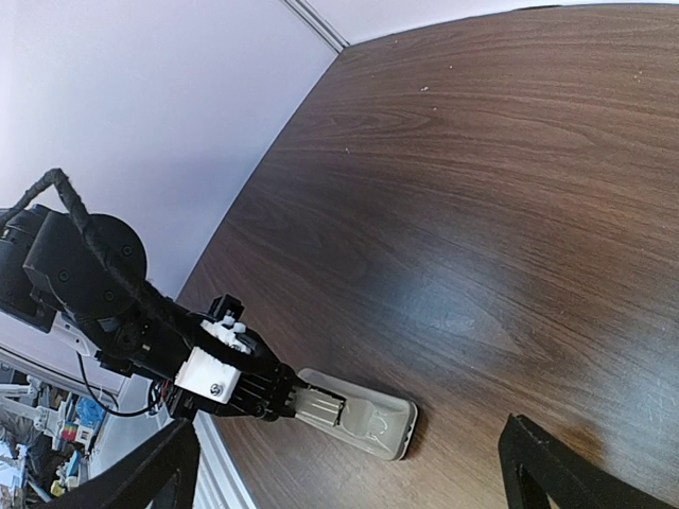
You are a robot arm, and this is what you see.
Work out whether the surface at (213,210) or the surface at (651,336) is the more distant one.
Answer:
The surface at (213,210)
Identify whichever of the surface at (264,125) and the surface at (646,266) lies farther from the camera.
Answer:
The surface at (264,125)
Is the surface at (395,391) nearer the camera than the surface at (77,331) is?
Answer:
Yes
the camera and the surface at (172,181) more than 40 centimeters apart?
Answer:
Yes
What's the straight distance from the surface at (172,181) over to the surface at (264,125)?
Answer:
23.7 centimeters
